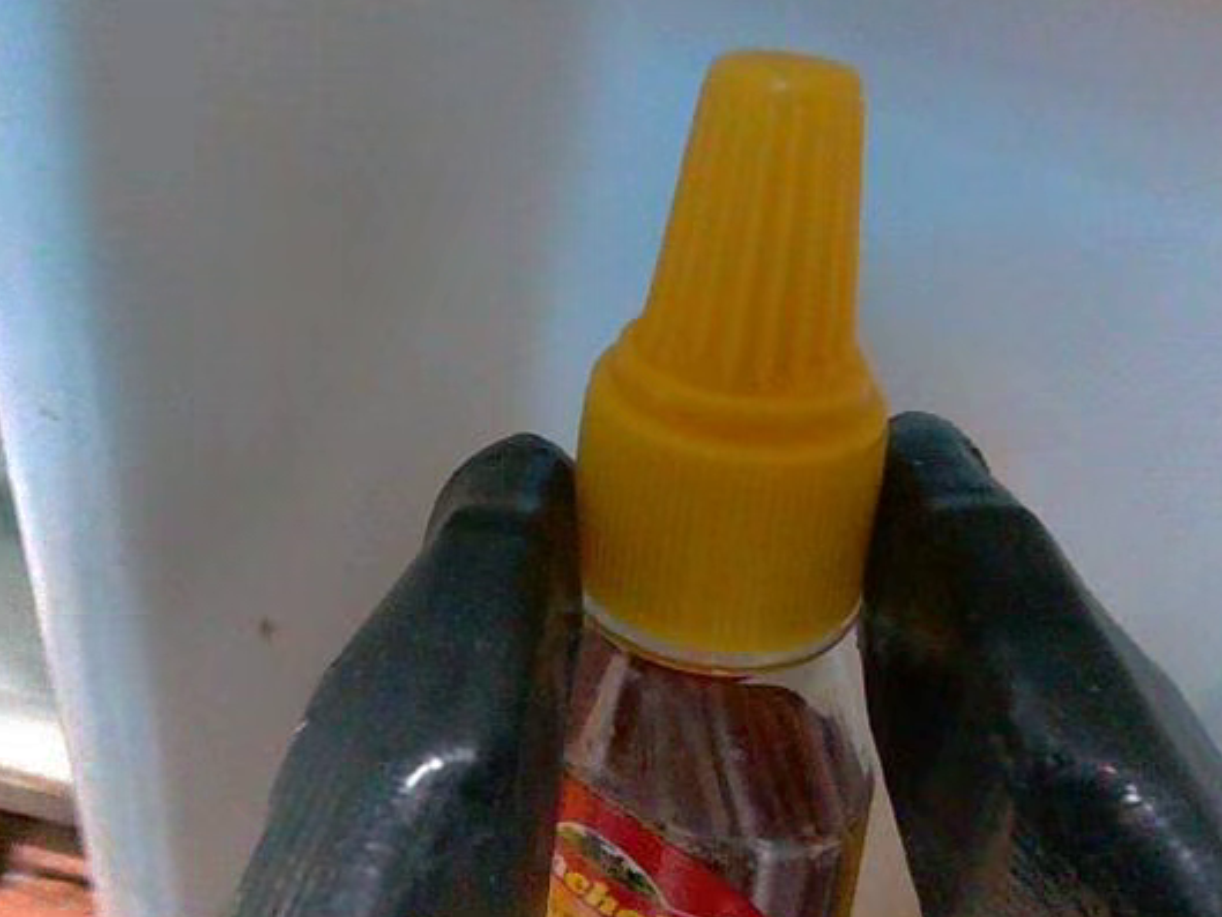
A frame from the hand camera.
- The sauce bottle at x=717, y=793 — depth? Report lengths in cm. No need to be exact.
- The depth is 9 cm.
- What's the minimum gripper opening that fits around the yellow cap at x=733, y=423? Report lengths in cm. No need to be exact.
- Somewhere near 2 cm.
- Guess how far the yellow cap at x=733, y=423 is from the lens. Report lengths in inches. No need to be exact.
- I'd estimate 3 in.
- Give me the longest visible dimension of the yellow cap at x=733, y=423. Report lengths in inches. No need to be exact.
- Looks like 2 in.
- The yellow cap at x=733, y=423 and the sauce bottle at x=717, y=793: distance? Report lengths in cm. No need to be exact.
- approx 4 cm
